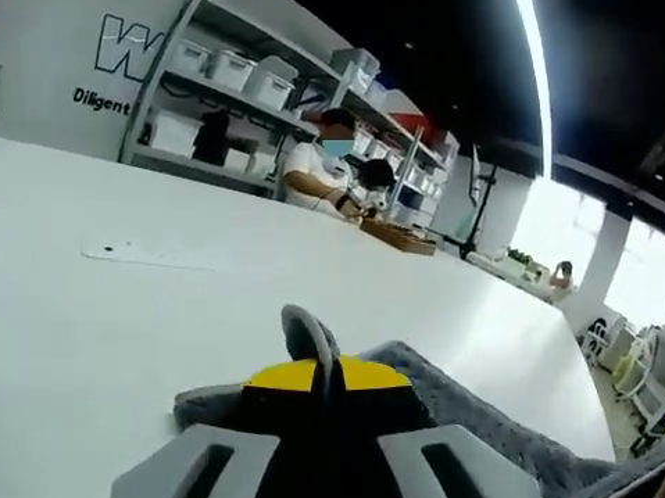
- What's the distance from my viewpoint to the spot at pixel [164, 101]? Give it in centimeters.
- 192.9 cm
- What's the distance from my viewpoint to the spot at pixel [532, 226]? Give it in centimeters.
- 488.8 cm
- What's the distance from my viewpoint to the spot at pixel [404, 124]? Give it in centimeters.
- 429.1 cm
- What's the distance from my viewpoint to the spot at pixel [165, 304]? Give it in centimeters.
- 23.6 cm
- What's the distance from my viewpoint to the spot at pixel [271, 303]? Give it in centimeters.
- 33.1 cm
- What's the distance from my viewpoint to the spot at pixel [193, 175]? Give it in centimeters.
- 243.5 cm
